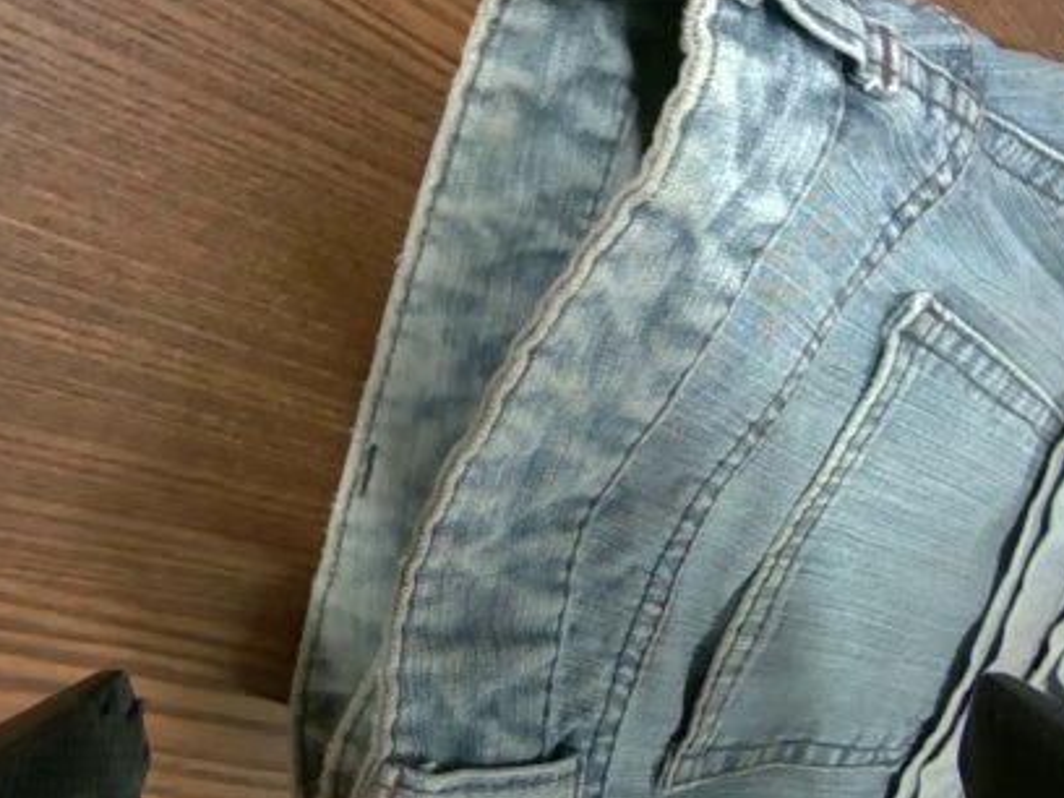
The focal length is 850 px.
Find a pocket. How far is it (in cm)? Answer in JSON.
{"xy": [867, 590], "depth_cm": 24.0}
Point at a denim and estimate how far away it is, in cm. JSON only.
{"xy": [880, 400], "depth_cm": 21.7}
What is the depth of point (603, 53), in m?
0.166
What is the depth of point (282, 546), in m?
0.177
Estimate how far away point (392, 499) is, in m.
0.179
